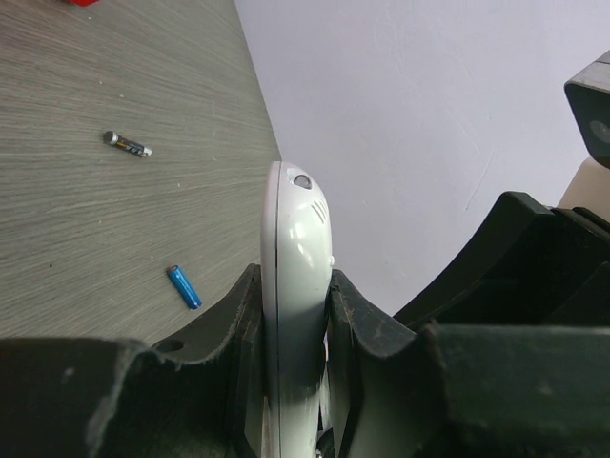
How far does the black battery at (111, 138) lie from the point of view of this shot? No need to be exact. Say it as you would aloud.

two hundred eighty millimetres

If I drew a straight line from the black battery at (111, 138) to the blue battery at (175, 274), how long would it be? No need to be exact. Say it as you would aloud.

one hundred sixteen millimetres

